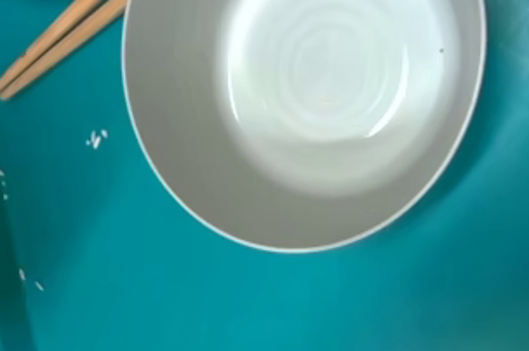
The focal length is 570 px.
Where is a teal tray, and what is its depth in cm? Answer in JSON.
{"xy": [434, 329], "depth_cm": 21.6}
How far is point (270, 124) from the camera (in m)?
0.224
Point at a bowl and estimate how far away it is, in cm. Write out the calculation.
Pixel: (305, 33)
Endpoints: (126, 91), (477, 91)
Span in the image = 477 - 126 = 351 px
Real span ≈ 12.4 cm
Distance from the camera = focal length · real span / span in the image = 570 · 12.4 / 351 = 20.1 cm
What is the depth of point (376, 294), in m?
0.224
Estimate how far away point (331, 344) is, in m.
0.237
